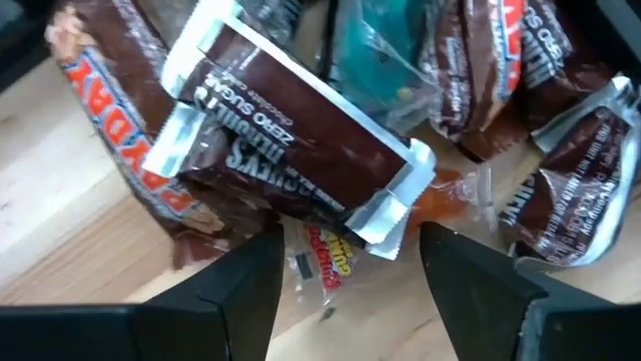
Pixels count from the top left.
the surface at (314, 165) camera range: 8.8 centimetres
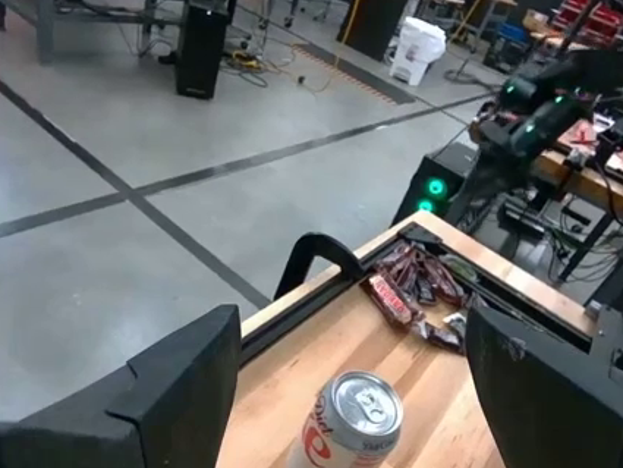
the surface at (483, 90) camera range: 611.8 centimetres
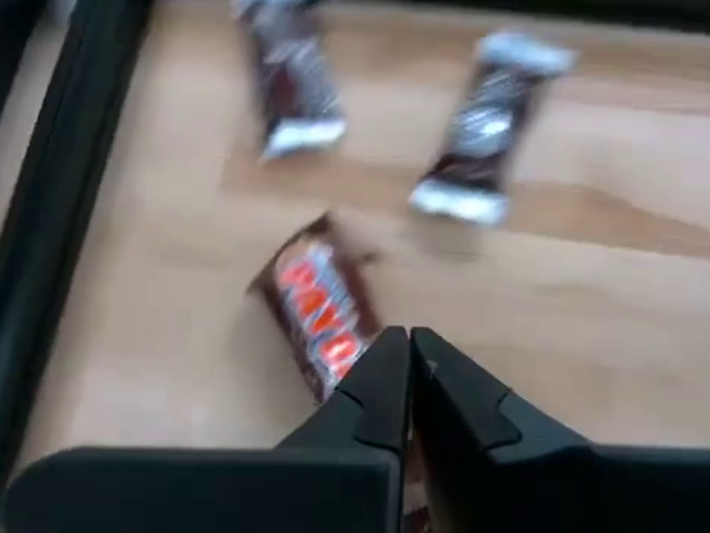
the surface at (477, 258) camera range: 18.4 centimetres
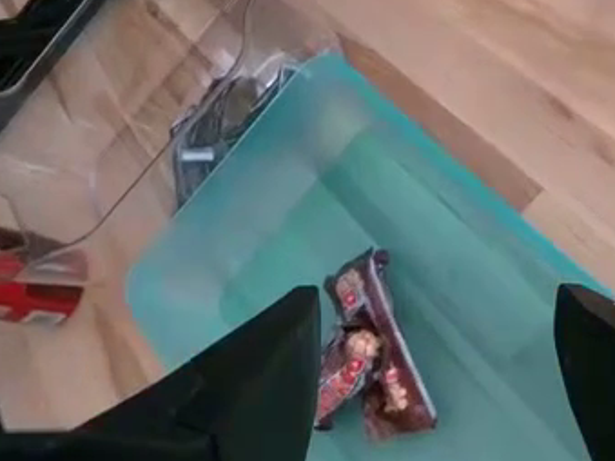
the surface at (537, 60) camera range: 32.3 centimetres
